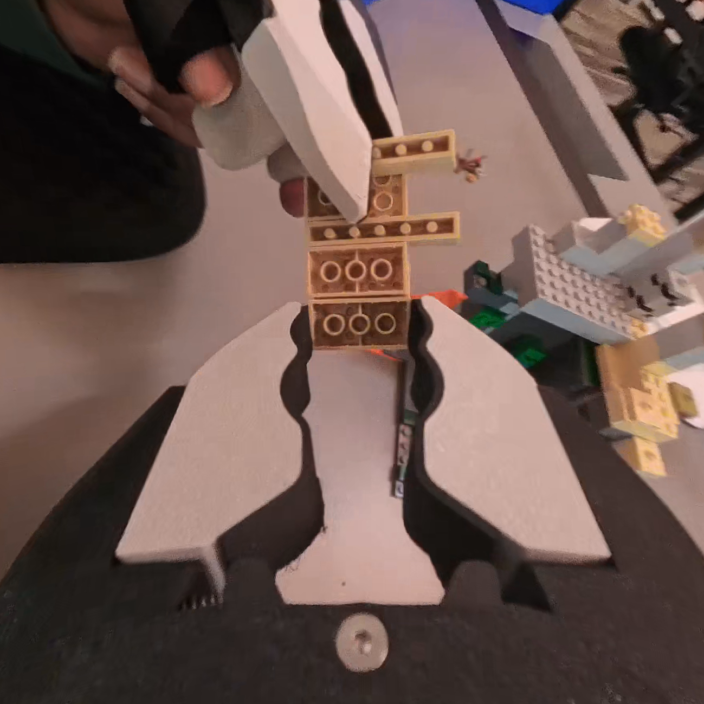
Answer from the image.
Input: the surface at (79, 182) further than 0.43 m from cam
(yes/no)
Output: no
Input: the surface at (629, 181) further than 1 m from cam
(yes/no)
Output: no
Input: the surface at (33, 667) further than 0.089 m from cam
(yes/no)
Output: no
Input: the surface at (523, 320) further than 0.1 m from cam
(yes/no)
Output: yes
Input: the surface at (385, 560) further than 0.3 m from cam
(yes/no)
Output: no
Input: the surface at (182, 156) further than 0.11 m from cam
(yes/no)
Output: yes
